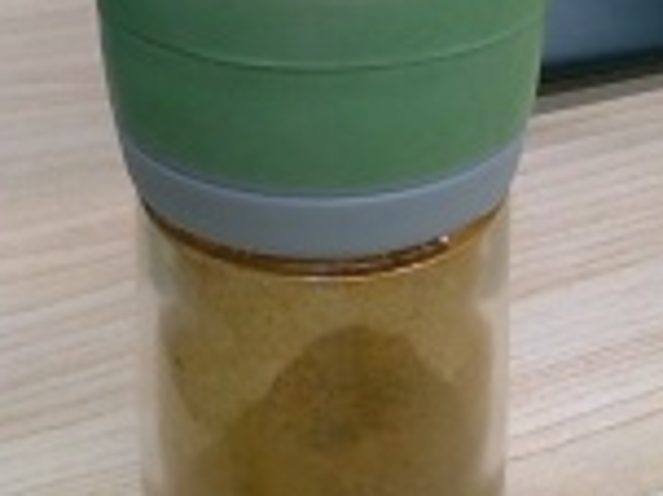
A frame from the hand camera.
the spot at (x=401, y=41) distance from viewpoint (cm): 11
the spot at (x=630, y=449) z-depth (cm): 23
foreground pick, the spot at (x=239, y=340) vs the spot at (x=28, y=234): spot at (x=239, y=340)
